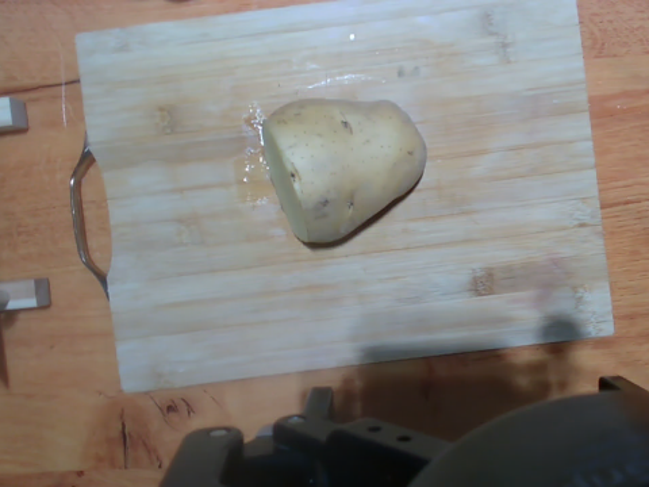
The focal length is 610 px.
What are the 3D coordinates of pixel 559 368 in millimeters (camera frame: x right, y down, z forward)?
(162, 87, 416)

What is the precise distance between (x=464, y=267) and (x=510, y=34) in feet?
0.52

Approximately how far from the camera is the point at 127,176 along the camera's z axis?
1.368 ft

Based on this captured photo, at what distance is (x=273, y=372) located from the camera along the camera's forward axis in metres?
0.42

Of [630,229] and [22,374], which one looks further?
[22,374]

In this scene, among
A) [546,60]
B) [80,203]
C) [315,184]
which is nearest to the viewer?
[315,184]

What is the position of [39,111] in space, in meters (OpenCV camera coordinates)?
(-0.196, -0.091, 0.436)

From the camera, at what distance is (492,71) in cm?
40.2

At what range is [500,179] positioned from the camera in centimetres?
40.4

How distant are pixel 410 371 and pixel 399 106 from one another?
0.595 ft

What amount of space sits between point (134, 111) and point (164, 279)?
113 mm

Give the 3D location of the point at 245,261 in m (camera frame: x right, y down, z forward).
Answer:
(-0.053, 0.012, 0.414)

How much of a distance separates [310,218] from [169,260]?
0.12m

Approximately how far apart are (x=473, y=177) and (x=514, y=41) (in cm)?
9.4

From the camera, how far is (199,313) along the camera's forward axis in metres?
0.42

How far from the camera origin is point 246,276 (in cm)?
41.4

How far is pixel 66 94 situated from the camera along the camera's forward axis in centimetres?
43.5

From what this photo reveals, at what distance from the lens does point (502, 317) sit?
408mm

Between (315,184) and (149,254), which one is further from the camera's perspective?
(149,254)

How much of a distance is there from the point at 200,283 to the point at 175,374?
6.4 cm

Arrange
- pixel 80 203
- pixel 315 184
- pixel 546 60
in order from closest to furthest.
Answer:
pixel 315 184, pixel 546 60, pixel 80 203

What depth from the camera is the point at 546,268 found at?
0.41 meters
